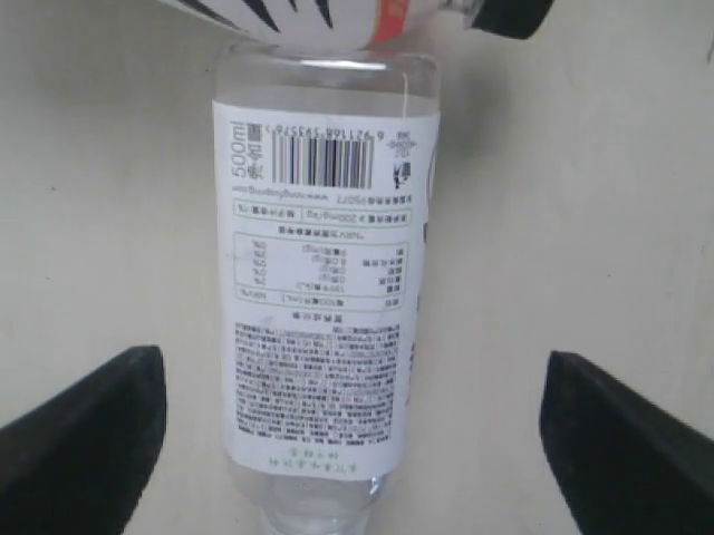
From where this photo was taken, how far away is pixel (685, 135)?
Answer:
It's 18.9 cm away.
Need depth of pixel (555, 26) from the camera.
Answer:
Looks like 18.0 cm.
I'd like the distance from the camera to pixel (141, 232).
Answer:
21.2 cm from the camera.
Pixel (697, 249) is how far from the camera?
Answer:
Roughly 20.1 cm.
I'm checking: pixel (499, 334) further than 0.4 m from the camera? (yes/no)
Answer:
No.
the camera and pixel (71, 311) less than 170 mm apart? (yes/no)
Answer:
No.
